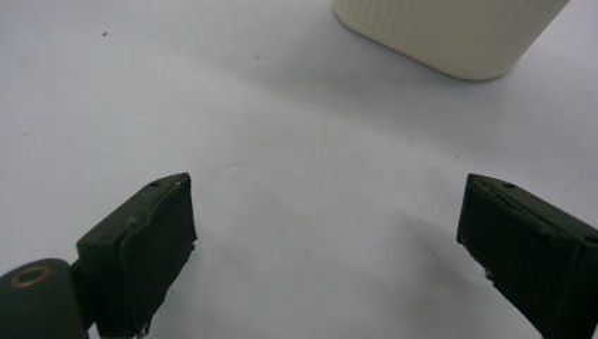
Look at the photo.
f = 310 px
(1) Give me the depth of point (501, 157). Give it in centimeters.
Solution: 12.8
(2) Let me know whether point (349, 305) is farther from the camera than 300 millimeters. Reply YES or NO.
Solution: NO
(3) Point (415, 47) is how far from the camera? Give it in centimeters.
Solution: 14.4
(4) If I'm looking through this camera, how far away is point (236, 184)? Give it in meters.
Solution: 0.122
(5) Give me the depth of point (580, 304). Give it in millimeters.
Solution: 58
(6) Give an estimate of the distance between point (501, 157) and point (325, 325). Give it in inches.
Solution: 3.9
